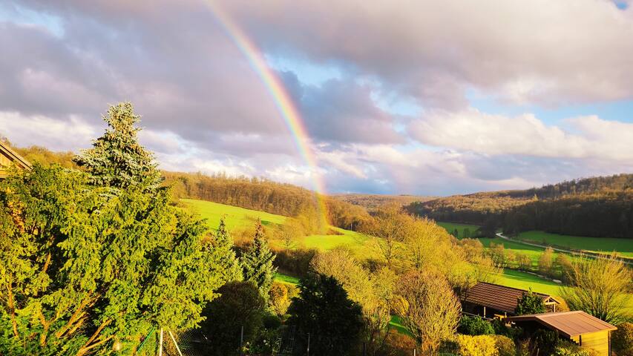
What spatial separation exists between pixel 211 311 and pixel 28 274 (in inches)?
291

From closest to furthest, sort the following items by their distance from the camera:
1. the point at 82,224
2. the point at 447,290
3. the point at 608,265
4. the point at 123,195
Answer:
the point at 82,224
the point at 123,195
the point at 447,290
the point at 608,265

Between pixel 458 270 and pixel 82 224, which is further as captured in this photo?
pixel 458 270

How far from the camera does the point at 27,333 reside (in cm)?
929

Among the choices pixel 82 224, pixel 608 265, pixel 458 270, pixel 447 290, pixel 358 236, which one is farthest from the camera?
pixel 358 236

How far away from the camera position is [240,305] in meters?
15.3

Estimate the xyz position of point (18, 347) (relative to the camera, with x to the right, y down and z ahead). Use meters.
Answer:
(-7.36, 4.18, 8.83)

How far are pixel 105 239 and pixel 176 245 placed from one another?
189 cm

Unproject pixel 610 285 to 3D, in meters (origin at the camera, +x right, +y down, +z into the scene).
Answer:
(24.03, 8.83, 29.28)

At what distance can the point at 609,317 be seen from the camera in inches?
1139

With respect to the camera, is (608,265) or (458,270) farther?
(458,270)

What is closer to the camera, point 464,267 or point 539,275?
point 464,267

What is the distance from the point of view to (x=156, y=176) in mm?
17656

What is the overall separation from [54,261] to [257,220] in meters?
26.1

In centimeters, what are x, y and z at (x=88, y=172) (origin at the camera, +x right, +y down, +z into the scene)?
(-1063, -26, 1670)

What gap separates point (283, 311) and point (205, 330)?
10.7 metres

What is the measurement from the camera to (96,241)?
944cm

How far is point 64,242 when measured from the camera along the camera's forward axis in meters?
8.62

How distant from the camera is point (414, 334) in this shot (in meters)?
18.7

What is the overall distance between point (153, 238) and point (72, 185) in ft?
8.61

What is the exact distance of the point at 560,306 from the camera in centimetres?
3139

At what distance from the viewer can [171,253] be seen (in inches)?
403

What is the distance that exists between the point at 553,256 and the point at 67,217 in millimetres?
68580
